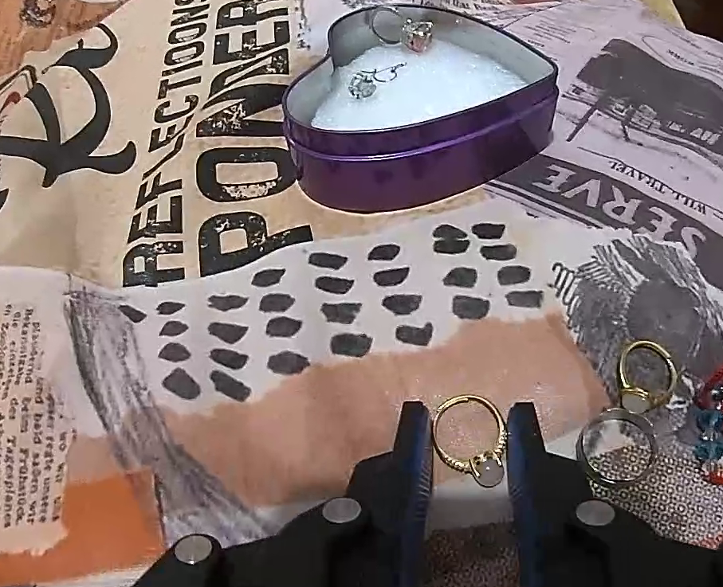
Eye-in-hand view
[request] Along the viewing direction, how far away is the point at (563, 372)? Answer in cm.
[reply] 12.5
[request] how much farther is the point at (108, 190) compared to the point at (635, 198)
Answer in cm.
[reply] 3.1
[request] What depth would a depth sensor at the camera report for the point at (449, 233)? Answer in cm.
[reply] 16.0
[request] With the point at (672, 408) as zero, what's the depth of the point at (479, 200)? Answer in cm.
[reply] 5.4
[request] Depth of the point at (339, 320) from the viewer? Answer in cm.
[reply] 14.3
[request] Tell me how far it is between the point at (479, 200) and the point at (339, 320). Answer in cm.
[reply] 6.7
